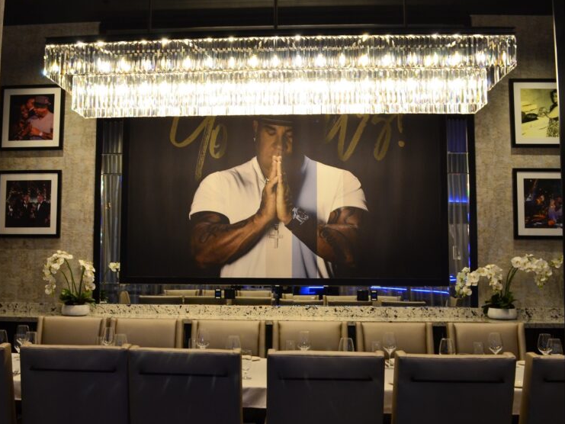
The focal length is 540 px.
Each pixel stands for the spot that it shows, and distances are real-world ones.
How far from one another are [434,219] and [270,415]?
119 inches

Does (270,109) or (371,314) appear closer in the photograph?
(270,109)

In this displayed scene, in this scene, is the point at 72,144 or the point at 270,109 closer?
the point at 270,109

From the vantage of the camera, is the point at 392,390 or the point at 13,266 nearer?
the point at 392,390

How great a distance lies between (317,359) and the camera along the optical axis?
244cm

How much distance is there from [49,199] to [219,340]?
89.9 inches

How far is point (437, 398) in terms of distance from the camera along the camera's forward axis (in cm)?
248

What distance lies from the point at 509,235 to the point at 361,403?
3190mm

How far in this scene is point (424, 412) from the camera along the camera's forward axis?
97.8 inches

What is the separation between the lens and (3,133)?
16.7ft

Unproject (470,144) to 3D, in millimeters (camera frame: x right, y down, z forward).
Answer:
(1718, -619, 5134)

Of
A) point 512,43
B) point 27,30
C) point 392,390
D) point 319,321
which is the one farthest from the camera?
point 27,30

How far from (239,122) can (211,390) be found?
3.07 meters

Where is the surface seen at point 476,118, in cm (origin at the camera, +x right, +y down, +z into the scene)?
(177, -86, 514)

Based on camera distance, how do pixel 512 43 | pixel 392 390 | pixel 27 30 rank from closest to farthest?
pixel 392 390 < pixel 512 43 < pixel 27 30

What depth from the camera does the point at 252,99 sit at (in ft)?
11.6

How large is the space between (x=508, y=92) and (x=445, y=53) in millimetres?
2198

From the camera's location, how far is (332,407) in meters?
2.46

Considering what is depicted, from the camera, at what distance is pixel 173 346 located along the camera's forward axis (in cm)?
403

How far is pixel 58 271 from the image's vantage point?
498 cm

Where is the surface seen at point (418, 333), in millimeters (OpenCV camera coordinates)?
(1002, 904, 4123)

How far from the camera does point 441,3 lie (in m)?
4.94

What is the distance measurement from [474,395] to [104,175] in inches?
149
